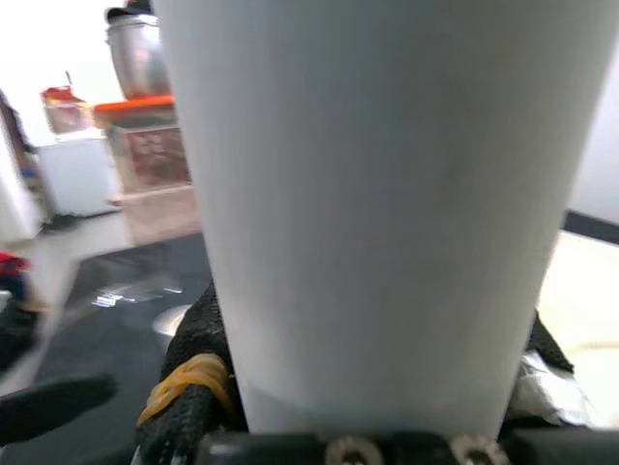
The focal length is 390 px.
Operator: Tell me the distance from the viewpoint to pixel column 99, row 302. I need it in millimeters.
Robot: Around 598 millimeters.
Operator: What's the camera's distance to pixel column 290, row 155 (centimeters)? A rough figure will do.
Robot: 5 centimeters or so.
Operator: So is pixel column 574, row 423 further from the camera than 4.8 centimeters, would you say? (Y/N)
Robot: Y
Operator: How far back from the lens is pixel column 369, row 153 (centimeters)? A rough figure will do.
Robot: About 5 centimeters from the camera.
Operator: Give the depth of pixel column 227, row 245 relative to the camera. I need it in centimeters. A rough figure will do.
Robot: 6 centimeters, roughly.
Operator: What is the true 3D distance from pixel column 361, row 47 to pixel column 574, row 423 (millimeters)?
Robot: Somewhere around 69 millimeters.
